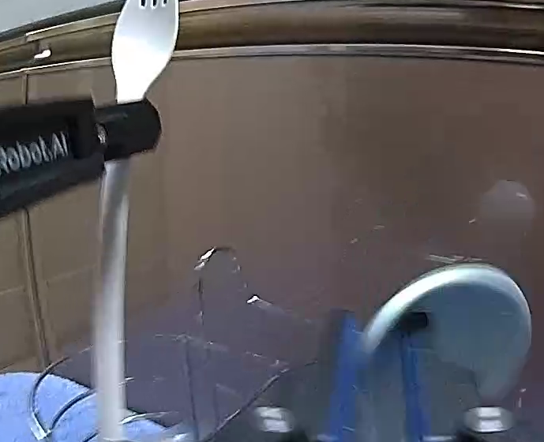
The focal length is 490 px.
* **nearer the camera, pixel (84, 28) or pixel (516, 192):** pixel (516, 192)
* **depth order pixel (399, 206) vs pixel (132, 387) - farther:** pixel (132, 387)
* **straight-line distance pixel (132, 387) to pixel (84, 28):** 26.8cm
